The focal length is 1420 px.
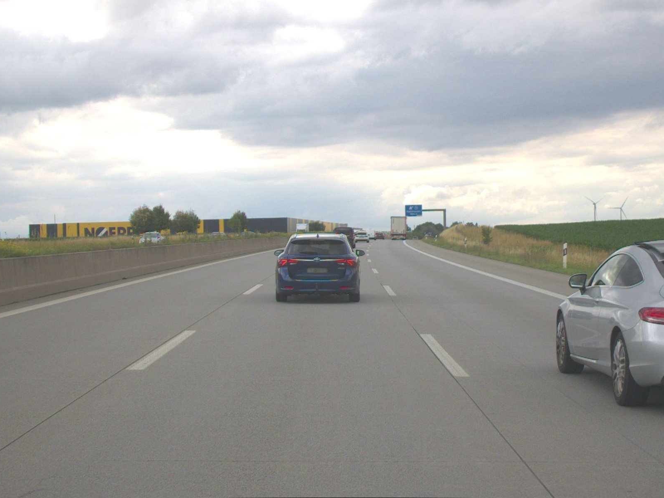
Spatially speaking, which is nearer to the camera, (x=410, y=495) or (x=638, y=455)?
(x=410, y=495)

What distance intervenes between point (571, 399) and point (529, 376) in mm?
2031

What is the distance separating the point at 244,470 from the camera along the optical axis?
9.00 meters

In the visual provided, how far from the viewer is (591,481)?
8.68 metres

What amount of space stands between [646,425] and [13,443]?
190 inches

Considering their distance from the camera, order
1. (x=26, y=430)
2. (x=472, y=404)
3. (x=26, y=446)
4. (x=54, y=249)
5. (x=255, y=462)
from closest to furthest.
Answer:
(x=255, y=462), (x=26, y=446), (x=26, y=430), (x=472, y=404), (x=54, y=249)

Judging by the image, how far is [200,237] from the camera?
71138 millimetres

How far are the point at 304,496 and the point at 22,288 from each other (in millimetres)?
21800

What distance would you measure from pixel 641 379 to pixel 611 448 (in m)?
2.06

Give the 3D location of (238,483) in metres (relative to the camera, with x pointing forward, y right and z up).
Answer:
(8.62, -0.56, -1.41)

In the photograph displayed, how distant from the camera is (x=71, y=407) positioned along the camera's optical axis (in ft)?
39.9

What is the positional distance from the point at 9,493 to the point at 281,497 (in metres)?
1.58

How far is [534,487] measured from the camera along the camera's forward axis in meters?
8.51

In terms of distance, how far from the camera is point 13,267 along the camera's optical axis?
28523 mm

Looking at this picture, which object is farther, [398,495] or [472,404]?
[472,404]

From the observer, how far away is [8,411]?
11827mm

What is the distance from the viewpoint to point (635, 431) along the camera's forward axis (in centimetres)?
1088

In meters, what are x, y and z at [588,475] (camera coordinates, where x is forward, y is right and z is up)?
(8.91, 1.61, -1.41)

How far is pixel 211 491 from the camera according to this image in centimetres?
821

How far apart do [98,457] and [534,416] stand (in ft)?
12.5

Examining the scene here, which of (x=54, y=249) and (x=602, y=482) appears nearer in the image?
(x=602, y=482)

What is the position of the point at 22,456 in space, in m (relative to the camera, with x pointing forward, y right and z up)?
(9.51, -2.07, -1.37)

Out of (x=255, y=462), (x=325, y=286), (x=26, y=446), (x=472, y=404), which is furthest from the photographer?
(x=325, y=286)
